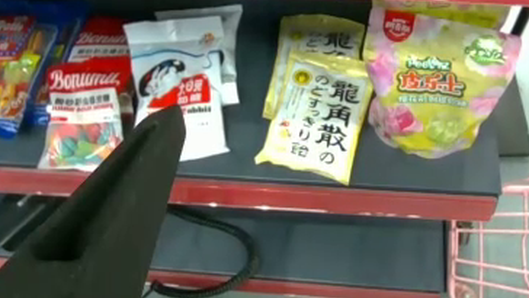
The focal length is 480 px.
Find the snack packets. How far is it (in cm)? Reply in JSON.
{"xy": [316, 95], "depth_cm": 68.0}
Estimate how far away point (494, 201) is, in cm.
64.5
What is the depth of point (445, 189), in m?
0.65
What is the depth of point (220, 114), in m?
0.67
